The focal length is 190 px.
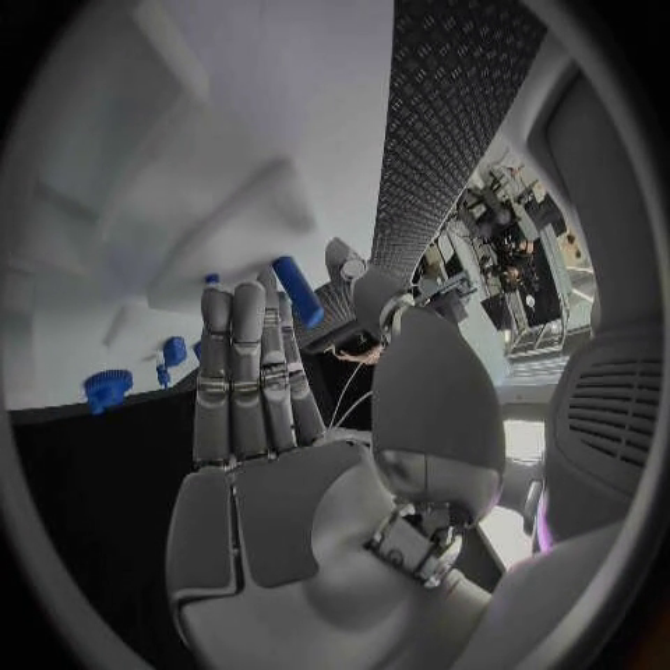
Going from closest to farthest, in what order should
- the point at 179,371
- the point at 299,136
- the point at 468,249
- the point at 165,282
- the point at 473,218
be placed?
the point at 299,136 < the point at 165,282 < the point at 179,371 < the point at 473,218 < the point at 468,249

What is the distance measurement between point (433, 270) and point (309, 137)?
154.2 centimetres

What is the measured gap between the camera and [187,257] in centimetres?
8.2

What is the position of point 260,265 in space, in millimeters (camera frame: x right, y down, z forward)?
(-50, -40, 128)

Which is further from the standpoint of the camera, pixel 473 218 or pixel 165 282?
pixel 473 218

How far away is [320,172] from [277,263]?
6.0cm

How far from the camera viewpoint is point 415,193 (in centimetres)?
14.2

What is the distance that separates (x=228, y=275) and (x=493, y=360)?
3667 millimetres

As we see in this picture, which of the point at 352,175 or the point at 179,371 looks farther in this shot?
the point at 179,371

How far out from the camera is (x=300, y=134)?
62mm

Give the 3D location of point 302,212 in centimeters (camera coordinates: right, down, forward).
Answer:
(-1.7, -5.9, 10.4)

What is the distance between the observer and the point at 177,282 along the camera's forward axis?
0.091m

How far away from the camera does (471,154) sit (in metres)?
0.109

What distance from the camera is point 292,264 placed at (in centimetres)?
12.6

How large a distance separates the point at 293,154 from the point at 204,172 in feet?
0.130

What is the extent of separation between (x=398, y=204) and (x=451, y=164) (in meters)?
0.059

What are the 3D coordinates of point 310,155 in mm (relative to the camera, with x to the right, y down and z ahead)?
(-9, -68, 74)

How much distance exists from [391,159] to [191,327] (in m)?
0.193

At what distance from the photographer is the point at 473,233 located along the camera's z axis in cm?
173.7

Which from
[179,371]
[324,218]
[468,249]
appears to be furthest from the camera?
[468,249]

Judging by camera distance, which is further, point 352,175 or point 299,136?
point 352,175

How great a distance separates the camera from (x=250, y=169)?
0.065 metres

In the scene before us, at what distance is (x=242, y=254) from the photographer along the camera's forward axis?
4.16 inches
